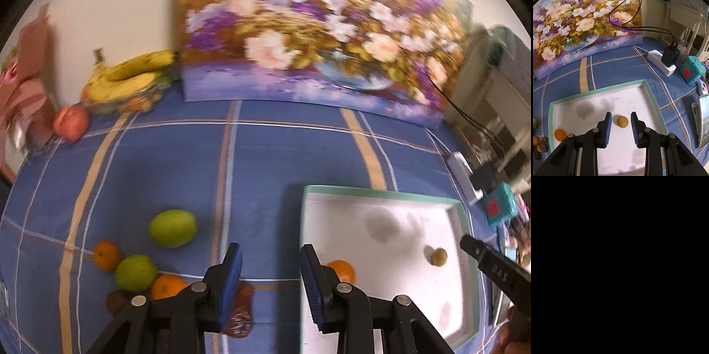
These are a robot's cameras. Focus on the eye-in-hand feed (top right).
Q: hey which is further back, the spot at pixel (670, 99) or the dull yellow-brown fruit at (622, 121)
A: My answer is the spot at pixel (670, 99).
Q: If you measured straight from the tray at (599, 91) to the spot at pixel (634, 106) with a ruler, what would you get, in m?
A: It comes to 0.097 m.
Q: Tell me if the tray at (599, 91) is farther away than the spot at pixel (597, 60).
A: nope
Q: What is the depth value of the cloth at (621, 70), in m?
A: It's about 0.266 m away.
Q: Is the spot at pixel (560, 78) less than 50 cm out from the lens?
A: yep
